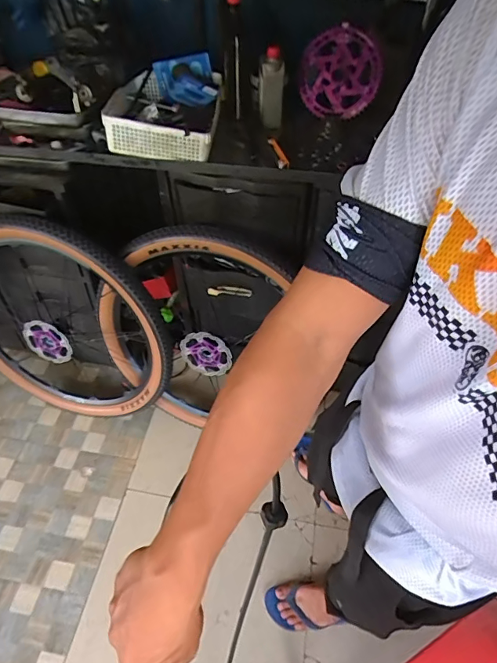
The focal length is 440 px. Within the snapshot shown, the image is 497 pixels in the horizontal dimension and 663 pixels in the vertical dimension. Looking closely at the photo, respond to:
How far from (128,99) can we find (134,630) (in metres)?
1.091

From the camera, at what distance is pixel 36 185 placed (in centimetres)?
120.0

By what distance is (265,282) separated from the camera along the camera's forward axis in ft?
3.652

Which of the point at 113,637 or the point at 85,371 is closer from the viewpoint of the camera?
the point at 113,637

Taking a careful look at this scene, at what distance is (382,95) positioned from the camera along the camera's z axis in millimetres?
1047

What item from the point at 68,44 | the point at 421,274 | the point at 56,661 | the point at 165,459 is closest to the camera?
the point at 421,274

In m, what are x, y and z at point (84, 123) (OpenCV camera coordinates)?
(-0.380, -0.481, 1.012)

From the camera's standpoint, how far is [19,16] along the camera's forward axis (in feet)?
3.746

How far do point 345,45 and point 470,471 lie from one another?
1079 mm

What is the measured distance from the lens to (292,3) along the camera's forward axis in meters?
0.977

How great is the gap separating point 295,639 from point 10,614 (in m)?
0.763

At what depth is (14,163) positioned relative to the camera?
3.923ft

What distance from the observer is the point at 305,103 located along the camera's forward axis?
1.119m

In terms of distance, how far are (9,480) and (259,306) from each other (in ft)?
3.271

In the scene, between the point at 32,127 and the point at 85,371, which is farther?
the point at 85,371

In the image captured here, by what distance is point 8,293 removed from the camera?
148.5 centimetres

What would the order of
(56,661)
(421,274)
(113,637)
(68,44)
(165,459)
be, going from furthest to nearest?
(165,459)
(56,661)
(68,44)
(113,637)
(421,274)

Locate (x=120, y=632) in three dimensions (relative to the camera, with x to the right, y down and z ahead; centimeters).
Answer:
(-11.1, 26.1, 38.0)

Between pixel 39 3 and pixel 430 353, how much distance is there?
138.3cm

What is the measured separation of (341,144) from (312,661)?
49.68 inches

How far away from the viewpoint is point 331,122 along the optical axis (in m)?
1.059

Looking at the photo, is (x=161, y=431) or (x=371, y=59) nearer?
(x=371, y=59)

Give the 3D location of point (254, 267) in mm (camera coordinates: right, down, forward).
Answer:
(15, -158, 1084)
